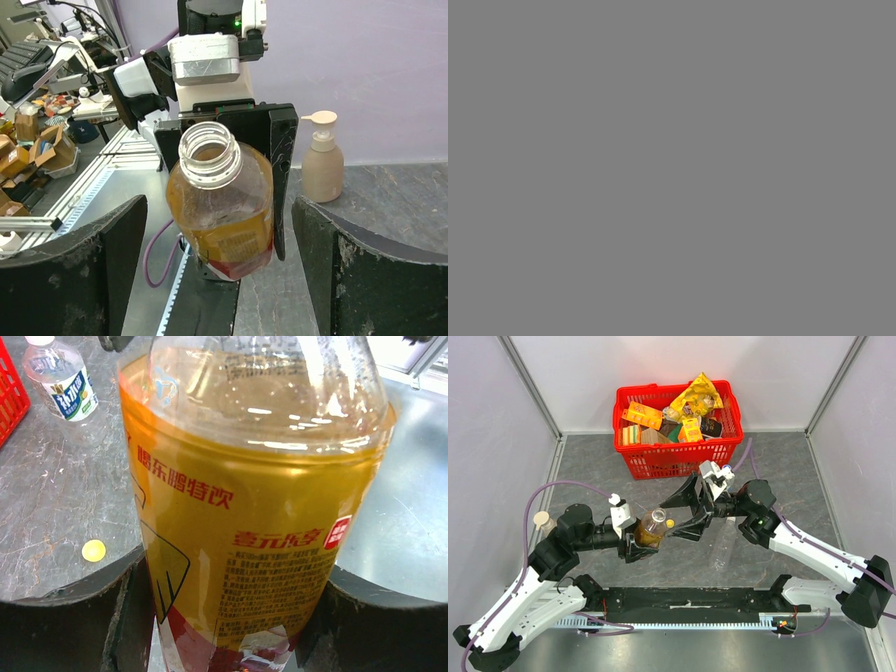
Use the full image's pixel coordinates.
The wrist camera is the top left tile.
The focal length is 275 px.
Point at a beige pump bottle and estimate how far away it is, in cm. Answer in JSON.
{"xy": [322, 157], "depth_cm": 54.5}
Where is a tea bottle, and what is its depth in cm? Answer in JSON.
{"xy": [218, 211], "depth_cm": 15.1}
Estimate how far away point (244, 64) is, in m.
0.193
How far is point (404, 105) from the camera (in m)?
0.647
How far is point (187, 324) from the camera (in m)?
0.464
